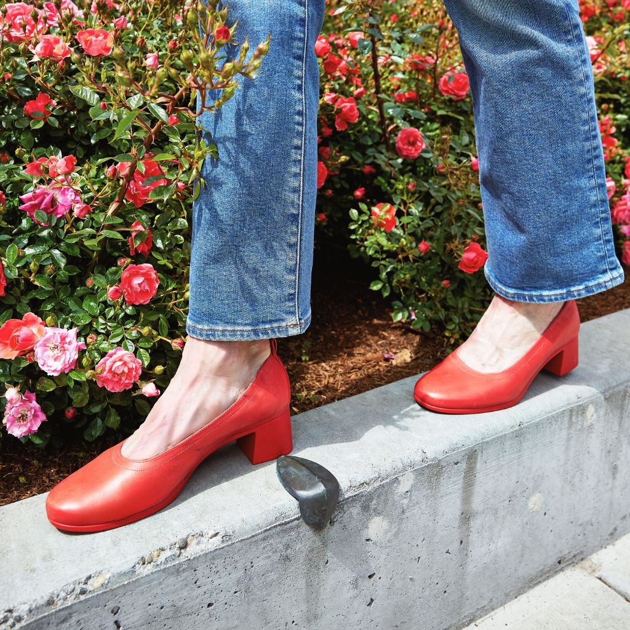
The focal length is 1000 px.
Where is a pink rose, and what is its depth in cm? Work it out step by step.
Location: (49, 201)
Edges: (18, 206), (78, 195)
Span in pixels = √((78 − 18)² + (206 − 195)²) = 61 px
Actual span ≈ 6.0 cm
Depth = focal length × actual span / span in pixels = 1000 × 6.0 / 61 = 98.4 cm
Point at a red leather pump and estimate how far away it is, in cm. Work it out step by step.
Location: (175, 466)
Edges: (51, 523), (290, 398)
Span in pixels = √((290 − 51)² + (523 − 398)²) = 270 px
Actual span ≈ 23.9 cm
Depth = focal length × actual span / span in pixels = 1000 × 23.9 / 270 = 88.5 cm
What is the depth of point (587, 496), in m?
1.132
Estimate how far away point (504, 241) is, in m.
1.026
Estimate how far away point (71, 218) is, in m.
0.991
